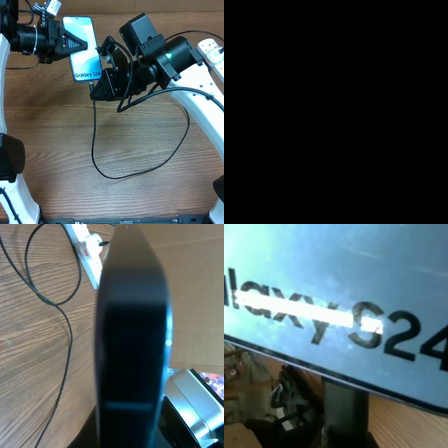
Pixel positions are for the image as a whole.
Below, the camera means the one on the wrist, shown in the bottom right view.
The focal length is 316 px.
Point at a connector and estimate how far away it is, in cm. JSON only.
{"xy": [344, 411], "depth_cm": 8.6}
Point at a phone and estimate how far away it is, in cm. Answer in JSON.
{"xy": [357, 244], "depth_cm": 4.9}
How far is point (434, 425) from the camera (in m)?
0.38
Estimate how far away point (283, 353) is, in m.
0.07
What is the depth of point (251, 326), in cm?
6.5
